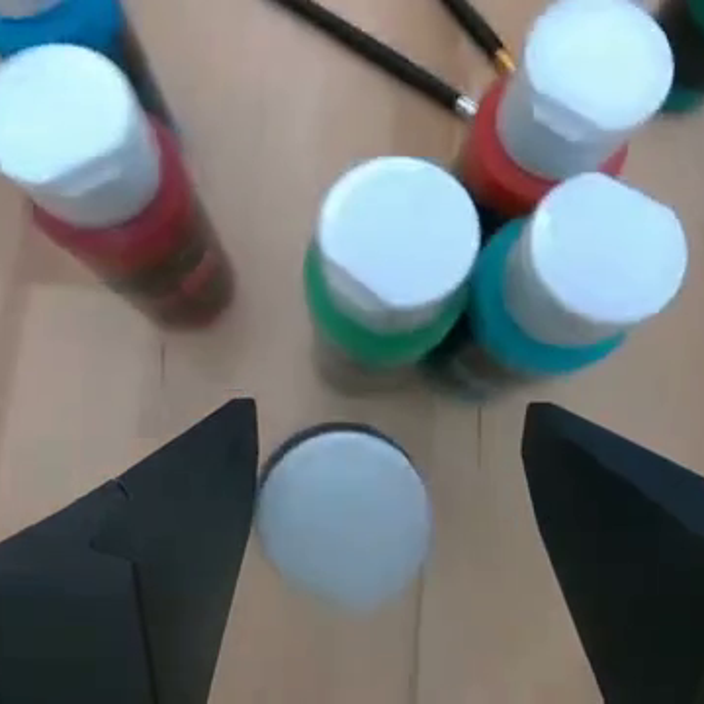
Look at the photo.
Q1. To bring the red bottle at [69, 137] over to the blue bottle at [14, 30], does the robot need to move it down or up in the image?
A1. Up.

Q2. Hey, if I nudge the gripper 3 cm forward, are the fingertips going to end up short of the red bottle at [69, 137]? Reply YES or NO.
A2. NO.

Q3. Is 10 cm of forward travel too little to carry the fingertips to the point where they line up with the blue bottle at [14, 30]? Reply YES or NO.
A3. NO.

Q4. Which horizontal direction in the frame should the gripper slide to get away from the red bottle at [69, 137]?
A4. Right.

Q5. What lateral direction should the gripper take to retreat from the blue bottle at [14, 30]?
A5. Right.

